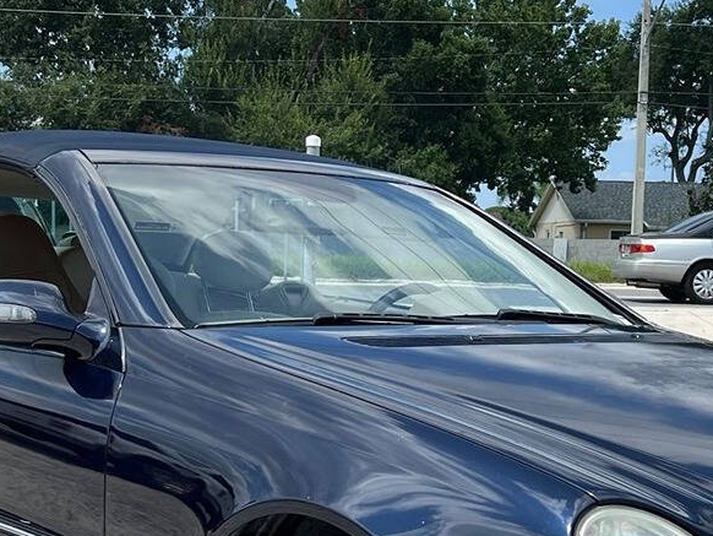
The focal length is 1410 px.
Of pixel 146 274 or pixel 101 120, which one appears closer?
pixel 146 274

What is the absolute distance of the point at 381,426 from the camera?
2534mm

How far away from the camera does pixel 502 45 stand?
219 feet

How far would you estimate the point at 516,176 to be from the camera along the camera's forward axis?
67171 mm

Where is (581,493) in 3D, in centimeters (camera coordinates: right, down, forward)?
(36, 36, 226)

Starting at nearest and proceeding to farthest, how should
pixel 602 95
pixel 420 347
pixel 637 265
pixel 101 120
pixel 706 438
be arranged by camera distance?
pixel 706 438
pixel 420 347
pixel 637 265
pixel 101 120
pixel 602 95

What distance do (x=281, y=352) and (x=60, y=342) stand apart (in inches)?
20.5

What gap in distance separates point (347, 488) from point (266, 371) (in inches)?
17.1

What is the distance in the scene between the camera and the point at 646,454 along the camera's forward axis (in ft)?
8.05

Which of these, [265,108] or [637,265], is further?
[265,108]

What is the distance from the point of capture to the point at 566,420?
2594mm

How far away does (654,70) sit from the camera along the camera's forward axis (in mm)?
71797

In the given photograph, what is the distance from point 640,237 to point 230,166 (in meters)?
19.0

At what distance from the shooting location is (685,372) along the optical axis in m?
3.14

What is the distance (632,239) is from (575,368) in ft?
64.7

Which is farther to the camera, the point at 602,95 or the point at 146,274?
the point at 602,95

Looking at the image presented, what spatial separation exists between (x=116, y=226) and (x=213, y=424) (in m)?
0.77

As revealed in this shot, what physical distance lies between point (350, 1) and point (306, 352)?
196 feet

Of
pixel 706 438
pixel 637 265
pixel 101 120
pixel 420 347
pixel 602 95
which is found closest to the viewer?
pixel 706 438

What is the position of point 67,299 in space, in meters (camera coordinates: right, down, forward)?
(-0.79, 0.09, 3.93)

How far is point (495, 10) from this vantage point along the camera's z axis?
2628 inches

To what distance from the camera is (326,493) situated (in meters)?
2.46

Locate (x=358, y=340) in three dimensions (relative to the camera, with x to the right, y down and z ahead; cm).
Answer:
(0, 16, 307)
